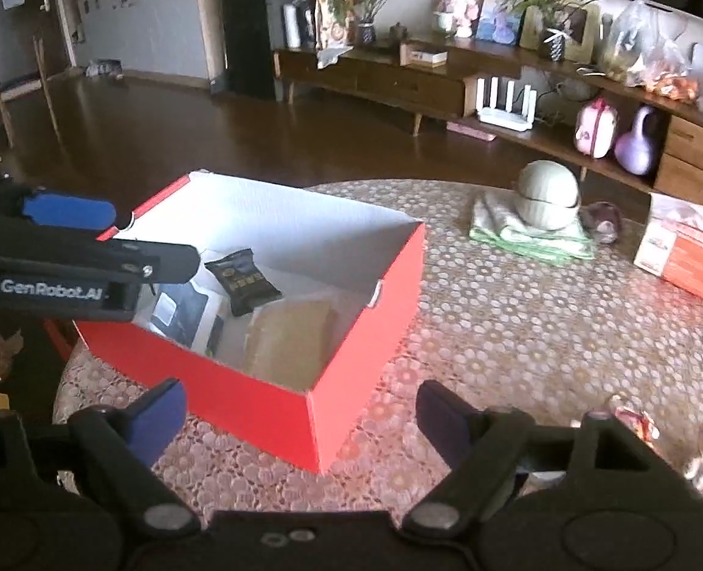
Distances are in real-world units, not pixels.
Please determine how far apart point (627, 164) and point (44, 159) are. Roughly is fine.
Point (44, 159) lies at a distance from point (627, 164) of about 2.95 m.

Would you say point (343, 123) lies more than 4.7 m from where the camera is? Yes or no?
No.

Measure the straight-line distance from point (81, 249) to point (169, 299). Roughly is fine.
As the crow flies, point (81, 249) to point (169, 299) is 0.27 m.

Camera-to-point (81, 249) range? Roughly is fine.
From the lens, point (81, 249) is about 0.13 m away.

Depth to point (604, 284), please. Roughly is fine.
The camera sees point (604, 284) at a depth of 0.49 m.

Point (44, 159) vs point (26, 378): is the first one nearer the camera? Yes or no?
No.

